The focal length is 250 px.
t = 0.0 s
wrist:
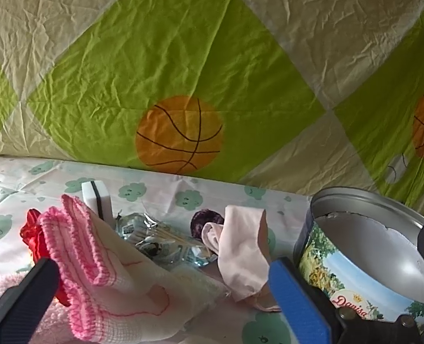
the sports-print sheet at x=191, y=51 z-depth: 355 millimeters.
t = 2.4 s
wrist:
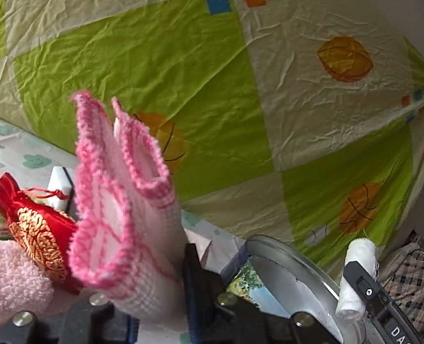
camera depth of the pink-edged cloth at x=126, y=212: 60 millimeters.
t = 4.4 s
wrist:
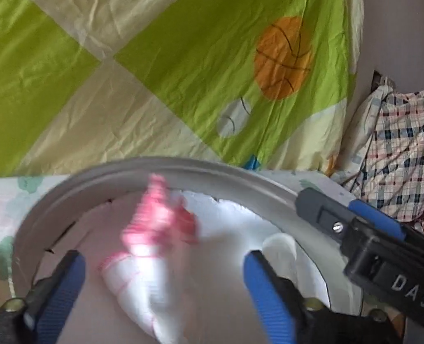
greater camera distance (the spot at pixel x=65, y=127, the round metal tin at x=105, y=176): The spot at pixel x=65, y=127.
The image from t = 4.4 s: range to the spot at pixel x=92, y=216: 241 millimeters.
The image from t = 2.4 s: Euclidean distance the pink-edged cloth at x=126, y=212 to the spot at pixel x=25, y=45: 465 millimeters.
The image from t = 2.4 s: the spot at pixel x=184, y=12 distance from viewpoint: 363 millimeters.
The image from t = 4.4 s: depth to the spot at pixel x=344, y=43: 415 millimeters.
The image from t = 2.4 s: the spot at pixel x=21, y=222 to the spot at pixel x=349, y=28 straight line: 637 millimeters.
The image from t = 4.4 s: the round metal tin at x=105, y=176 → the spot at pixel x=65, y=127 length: 120 millimeters.
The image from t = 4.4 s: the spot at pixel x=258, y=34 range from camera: 365 millimeters.
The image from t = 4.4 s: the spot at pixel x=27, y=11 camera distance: 183 millimeters.
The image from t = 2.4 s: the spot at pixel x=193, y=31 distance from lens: 377 millimeters.
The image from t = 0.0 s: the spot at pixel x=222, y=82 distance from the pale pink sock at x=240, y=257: 264 millimeters.
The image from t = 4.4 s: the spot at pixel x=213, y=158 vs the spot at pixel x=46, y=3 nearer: The spot at pixel x=46, y=3.
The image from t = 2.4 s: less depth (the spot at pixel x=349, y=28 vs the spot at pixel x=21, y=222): The spot at pixel x=21, y=222.
